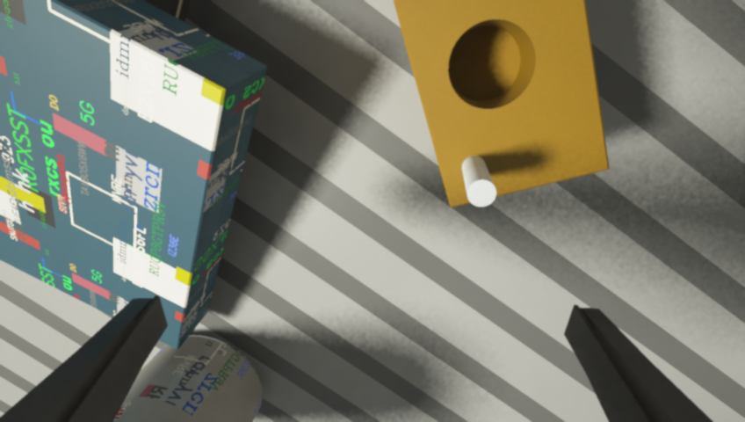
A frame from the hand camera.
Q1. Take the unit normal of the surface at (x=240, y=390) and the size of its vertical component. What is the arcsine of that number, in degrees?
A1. 0

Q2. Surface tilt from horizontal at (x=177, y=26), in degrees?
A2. 75

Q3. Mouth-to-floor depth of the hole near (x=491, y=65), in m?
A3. 0.018

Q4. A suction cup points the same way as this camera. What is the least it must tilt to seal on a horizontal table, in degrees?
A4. 23

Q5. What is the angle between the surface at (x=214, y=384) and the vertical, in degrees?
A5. 0

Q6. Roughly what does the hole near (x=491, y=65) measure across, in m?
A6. 0.018

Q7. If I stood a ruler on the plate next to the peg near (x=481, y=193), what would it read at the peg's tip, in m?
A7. 0.020

